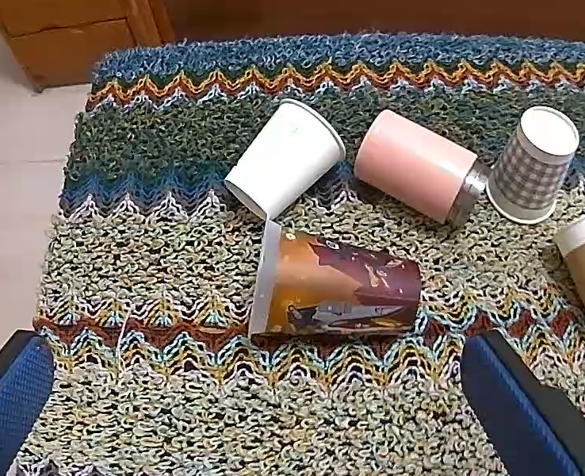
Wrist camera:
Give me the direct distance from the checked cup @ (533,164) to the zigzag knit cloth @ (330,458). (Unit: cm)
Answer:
27.2
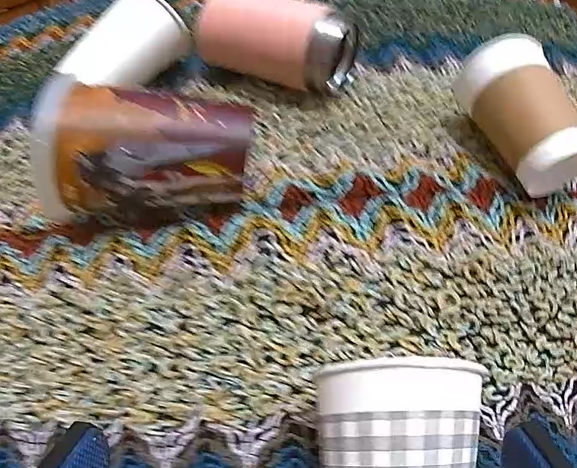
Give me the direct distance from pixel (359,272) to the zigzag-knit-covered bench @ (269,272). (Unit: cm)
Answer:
4.8
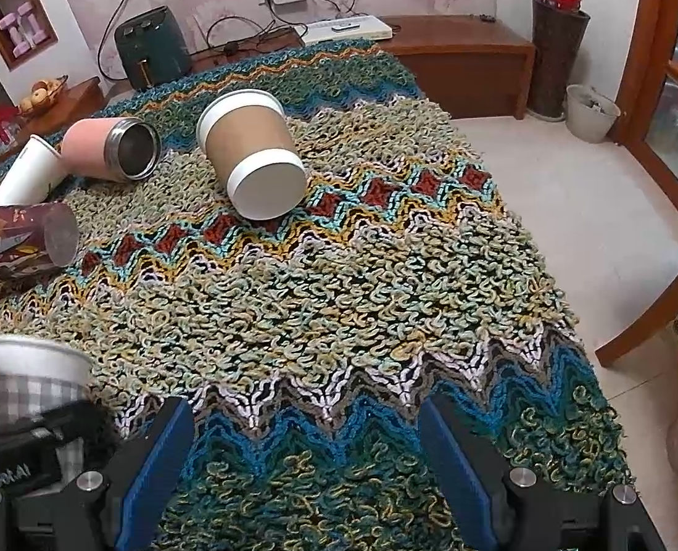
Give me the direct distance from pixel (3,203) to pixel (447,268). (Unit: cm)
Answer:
42.8
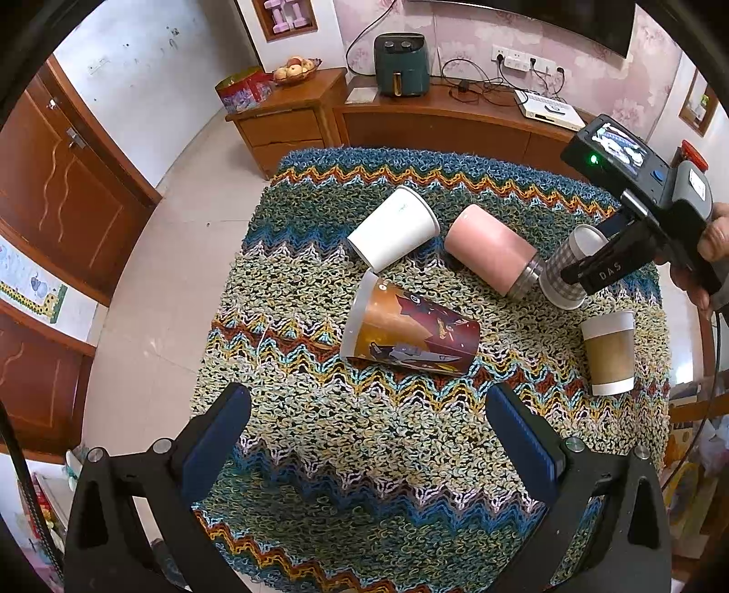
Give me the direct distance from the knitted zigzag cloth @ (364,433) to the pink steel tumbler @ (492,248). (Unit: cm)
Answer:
22.4
